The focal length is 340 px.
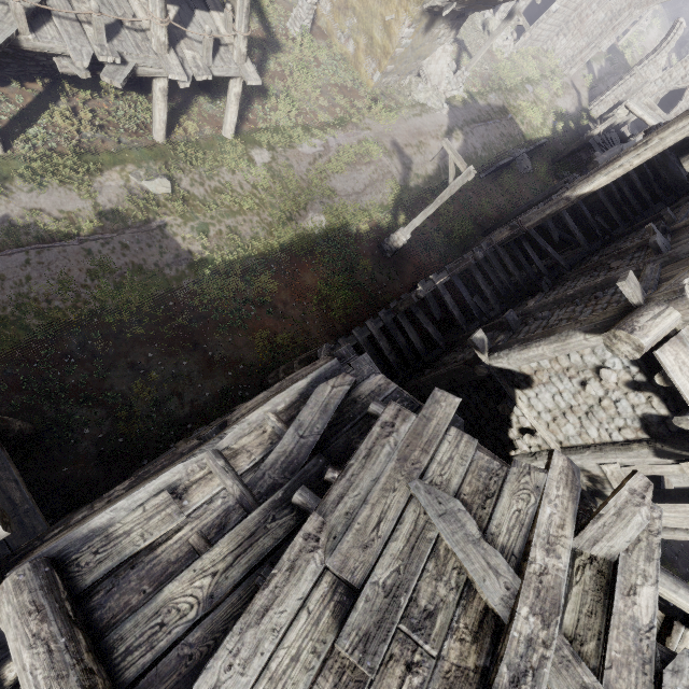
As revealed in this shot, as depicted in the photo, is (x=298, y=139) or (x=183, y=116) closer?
(x=183, y=116)

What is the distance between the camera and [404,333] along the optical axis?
13.9 metres

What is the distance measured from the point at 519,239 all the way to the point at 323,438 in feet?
33.5

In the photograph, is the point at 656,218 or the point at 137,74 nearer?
the point at 137,74

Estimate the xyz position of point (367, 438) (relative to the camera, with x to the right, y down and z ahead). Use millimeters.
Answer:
(281, 1144, 4184)

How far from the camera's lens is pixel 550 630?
9.89 ft

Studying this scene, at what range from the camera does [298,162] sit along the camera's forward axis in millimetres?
14234

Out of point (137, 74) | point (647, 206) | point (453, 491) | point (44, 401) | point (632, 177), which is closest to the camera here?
point (453, 491)

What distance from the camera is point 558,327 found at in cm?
673

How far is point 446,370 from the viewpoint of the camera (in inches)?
347

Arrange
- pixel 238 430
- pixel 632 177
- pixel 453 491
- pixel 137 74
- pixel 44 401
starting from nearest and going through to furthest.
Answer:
pixel 453 491 < pixel 238 430 < pixel 44 401 < pixel 137 74 < pixel 632 177

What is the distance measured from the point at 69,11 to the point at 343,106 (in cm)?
1178

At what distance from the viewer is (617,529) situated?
3562 mm

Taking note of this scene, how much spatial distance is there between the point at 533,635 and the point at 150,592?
3.55m

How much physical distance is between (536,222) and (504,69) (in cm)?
2324

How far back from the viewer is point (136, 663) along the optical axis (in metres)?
3.00

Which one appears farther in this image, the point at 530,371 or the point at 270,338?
the point at 270,338

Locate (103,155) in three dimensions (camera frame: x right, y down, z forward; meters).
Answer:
(-7.33, -5.75, 10.49)

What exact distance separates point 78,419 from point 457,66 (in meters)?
29.0

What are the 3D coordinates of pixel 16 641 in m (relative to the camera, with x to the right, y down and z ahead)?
(-2.69, 2.43, 2.83)

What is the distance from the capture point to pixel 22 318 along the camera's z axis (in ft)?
26.7

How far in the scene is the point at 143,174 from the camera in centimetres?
1083

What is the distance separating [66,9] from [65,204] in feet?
14.8
